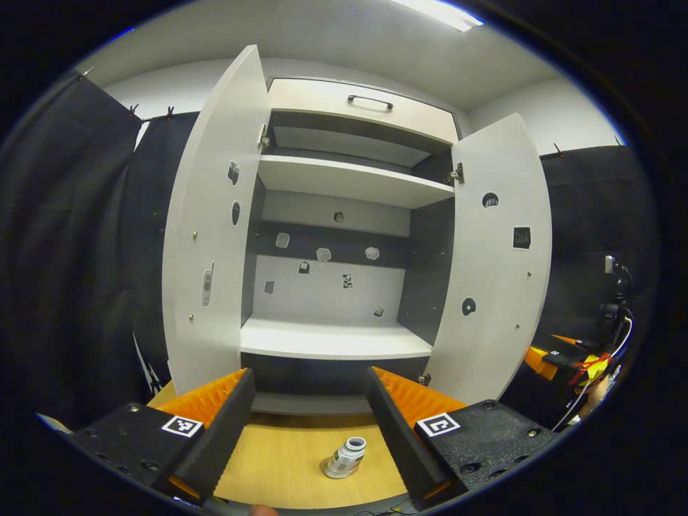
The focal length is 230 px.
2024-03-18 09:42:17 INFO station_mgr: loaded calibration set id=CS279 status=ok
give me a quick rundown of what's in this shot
A fisheye view of an open white cabinet with stickers inside and on its doors, with two black and orange gripper fingers and a small bottle on a wooden surface in front, and black curtains on both sides.
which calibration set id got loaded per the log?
CS279
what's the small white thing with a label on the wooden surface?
A small bottle or jar
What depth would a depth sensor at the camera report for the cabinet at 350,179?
about 533 millimeters
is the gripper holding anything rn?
No, nothing between the fingers
